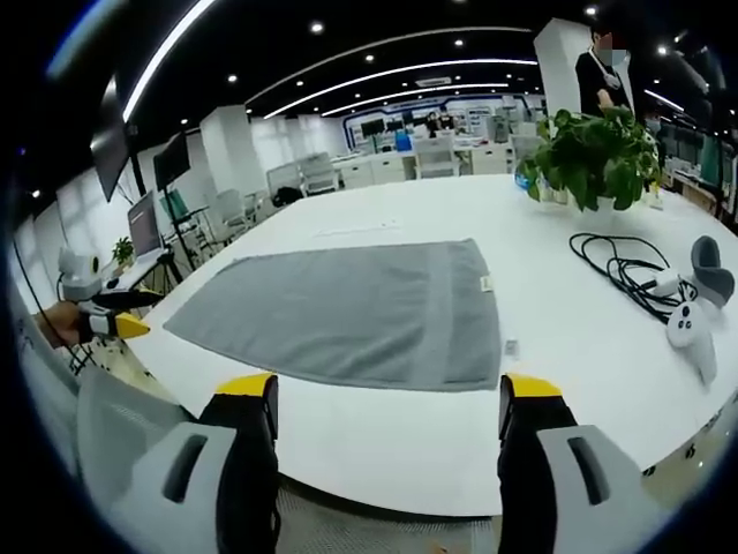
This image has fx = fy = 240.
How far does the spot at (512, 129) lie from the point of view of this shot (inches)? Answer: 103.6 inches
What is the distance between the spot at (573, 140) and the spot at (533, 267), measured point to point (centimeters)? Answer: 30.7 centimeters
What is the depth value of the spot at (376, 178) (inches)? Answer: 110.8 inches
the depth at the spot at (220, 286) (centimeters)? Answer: 54.9 centimeters
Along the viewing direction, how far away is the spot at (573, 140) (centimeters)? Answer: 34.2 centimeters
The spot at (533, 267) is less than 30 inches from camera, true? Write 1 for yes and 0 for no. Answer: 1
